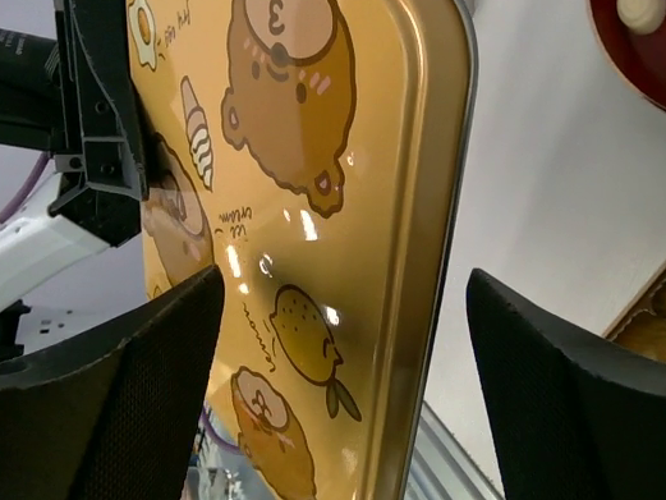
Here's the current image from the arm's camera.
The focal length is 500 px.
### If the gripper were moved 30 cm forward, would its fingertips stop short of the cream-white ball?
no

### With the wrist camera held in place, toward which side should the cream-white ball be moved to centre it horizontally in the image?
left

